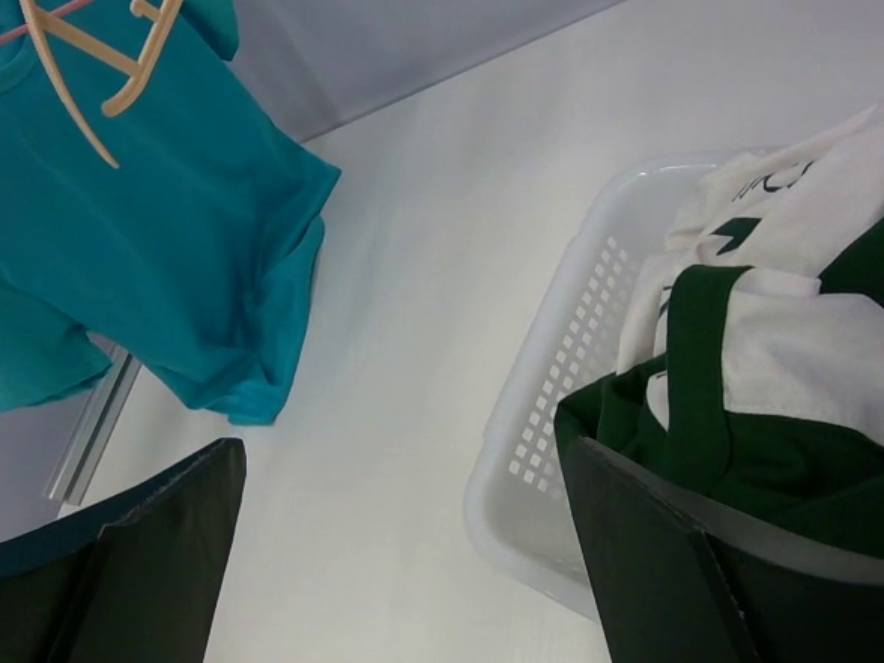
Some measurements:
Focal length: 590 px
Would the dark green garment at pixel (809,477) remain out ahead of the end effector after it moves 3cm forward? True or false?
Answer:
False.
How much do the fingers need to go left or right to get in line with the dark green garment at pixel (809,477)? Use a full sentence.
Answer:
For the fingers to line up with the dark green garment at pixel (809,477), the hand should shift 13.0cm to the right.
